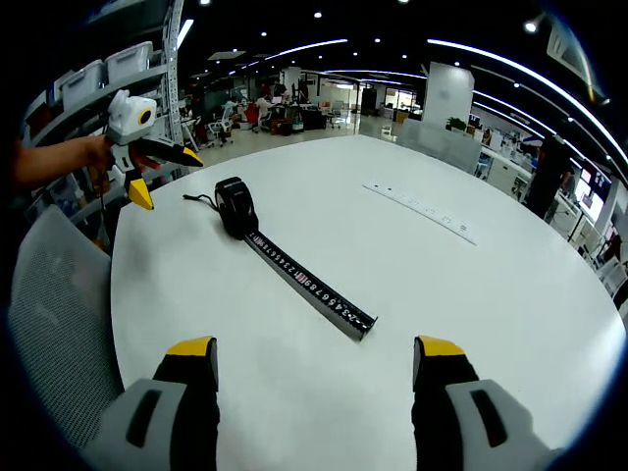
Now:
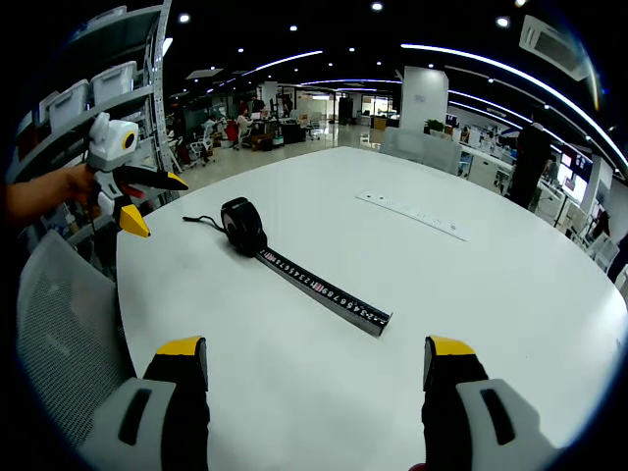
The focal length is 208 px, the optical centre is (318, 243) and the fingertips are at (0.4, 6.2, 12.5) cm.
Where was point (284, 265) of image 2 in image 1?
[270, 251]
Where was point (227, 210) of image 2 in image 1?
[219, 189]
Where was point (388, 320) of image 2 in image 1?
[371, 324]
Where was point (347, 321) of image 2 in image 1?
[328, 319]
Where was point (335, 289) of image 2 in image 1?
[318, 283]
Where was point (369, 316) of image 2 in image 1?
[351, 317]
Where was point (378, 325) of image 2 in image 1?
[359, 329]
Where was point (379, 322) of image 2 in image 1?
[361, 325]
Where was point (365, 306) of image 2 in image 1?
[348, 305]
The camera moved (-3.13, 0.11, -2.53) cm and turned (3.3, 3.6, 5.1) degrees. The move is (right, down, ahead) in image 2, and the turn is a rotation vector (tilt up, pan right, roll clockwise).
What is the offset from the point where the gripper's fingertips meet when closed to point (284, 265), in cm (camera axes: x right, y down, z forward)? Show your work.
Same point in image 1: (270, 251)
Lens distortion: small
Without the rotation = (270, 251) rotated by (-3.3, -3.6, -5.1) degrees = (257, 268)
Parallax in x = 257 − 284 = -27 px
Pixels from centre = 257 − 318 = -61 px
Depth = (focal length × move right − pixels from centre × move ahead) / parallax = (208 × (-3.13) − (-61) × (-2.53)) / (-27) = (-651.04 − 154.33) / (-27) = -805.37 / (-27) = 29.8 cm
Right of the camera = (x − centre x) × depth / focal length = (284 − 318) × 29.8 / 208 = -4.9 cm
Down from the camera = (y − centre y) × depth / focal length = (265 − 243) × 29.8 / 208 = 3.2 cm
From the fingertips = (right, down, depth) − fingertips = (-4.9, 3.2, 29.8) − (0.4, 6.2, 12.5) = (-5.3, -3.0, 17.3) cm
Would the fingertips close on that exact spot? no
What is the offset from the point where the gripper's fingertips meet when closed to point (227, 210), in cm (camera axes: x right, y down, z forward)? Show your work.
Same point in image 1: (219, 189)
Lens distortion: too large to triangulate
Depth ≈ 31.2 cm
Right of the camera ≈ -14.8 cm
Down from the camera ≈ -5.4 cm
From the fingertips = (right, down, depth) − fingertips = (-14.8, -5.4, 31.2) − (0.4, 6.2, 12.5) = (-15.2, -11.6, 18.7) cm
Would the fingertips close on that exact spot? no
